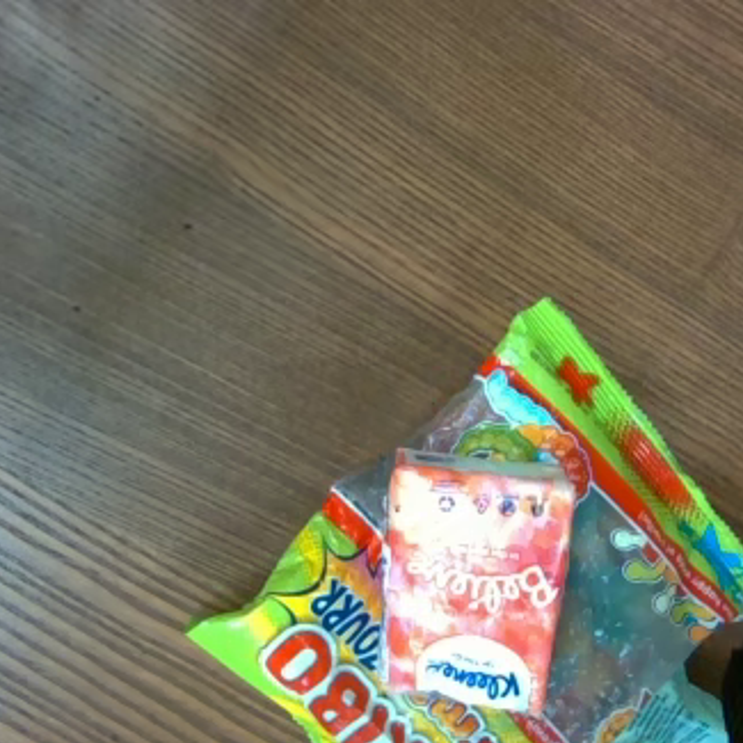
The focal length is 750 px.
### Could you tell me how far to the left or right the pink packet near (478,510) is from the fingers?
Right: 1.3 in.

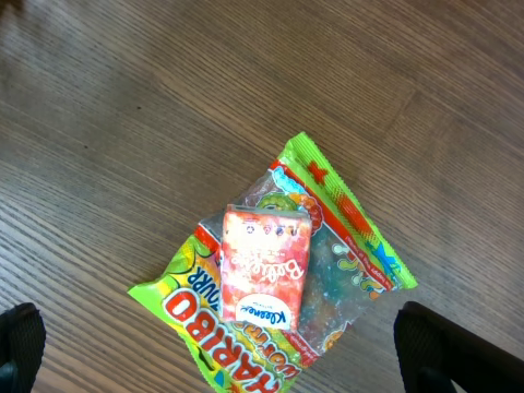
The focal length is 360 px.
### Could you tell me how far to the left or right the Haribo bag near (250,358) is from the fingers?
Right: 0.8 in.

